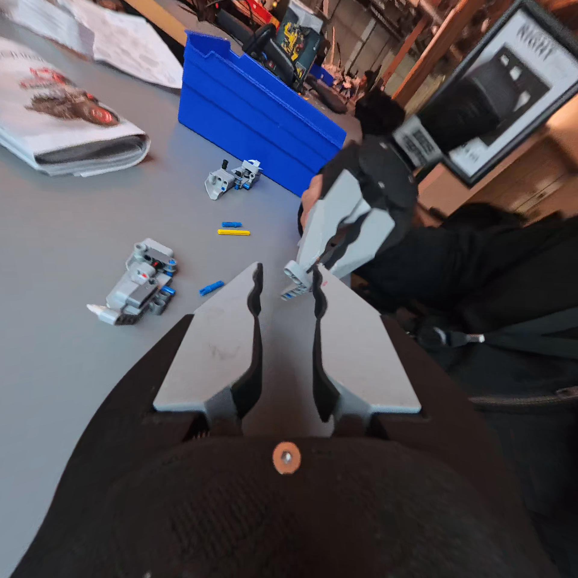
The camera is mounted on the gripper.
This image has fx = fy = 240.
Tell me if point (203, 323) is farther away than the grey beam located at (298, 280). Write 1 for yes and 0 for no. 0
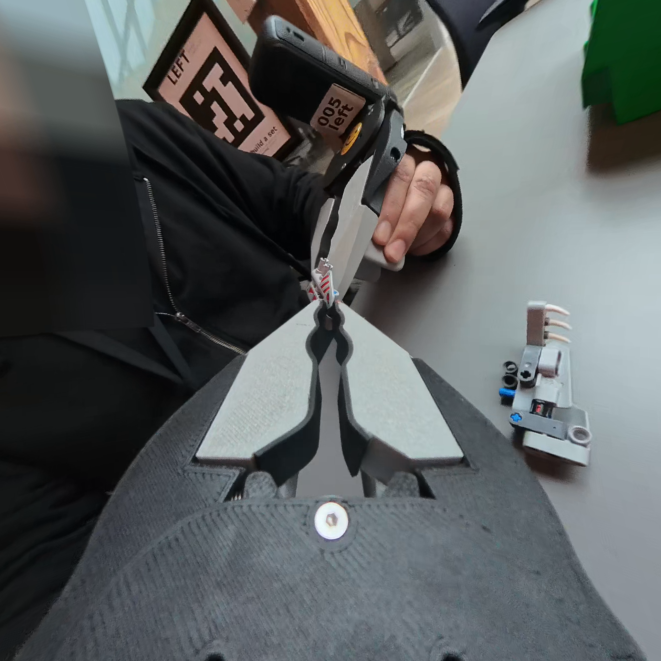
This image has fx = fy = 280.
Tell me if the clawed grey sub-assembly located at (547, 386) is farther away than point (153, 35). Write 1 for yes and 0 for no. 0
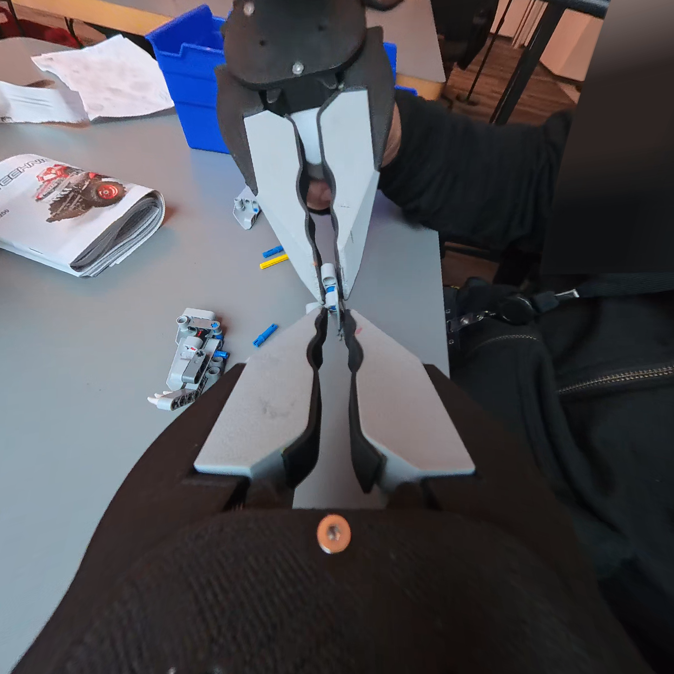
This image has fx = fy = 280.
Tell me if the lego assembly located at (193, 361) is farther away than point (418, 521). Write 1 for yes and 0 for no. 1
